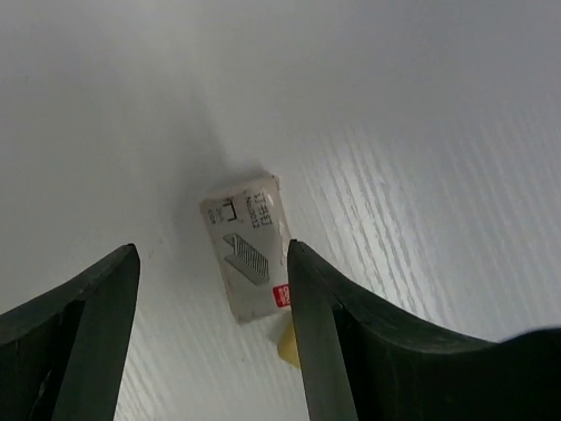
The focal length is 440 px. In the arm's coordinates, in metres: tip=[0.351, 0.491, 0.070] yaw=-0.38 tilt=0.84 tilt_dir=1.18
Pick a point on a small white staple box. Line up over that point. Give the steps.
Small white staple box: pixel (247, 247)
Spot straight below the gripper: (214, 243)
Offset right in the image ≈ 0.013 m
Offset up in the image ≈ -0.002 m
Image right, in the arm's axes = (cos(yaw), sin(yaw)) = (cos(-0.38), sin(-0.38)) = (0.929, -0.371)
Image up, in the arm's axes = (-sin(yaw), cos(yaw)) = (0.371, 0.929)
Move = offset right × image right + offset up × image up = 0.013 × (0.929, -0.371) + (-0.002) × (0.371, 0.929) = (0.011, -0.007) m
Target = tip + move = (0.351, 0.491) + (0.011, -0.007) = (0.362, 0.484) m
Length of the move = √(0.011² + (-0.007)²) = 0.013 m
Lined up to begin with (within 0.02 m)? 0.013 < 0.02, so yes
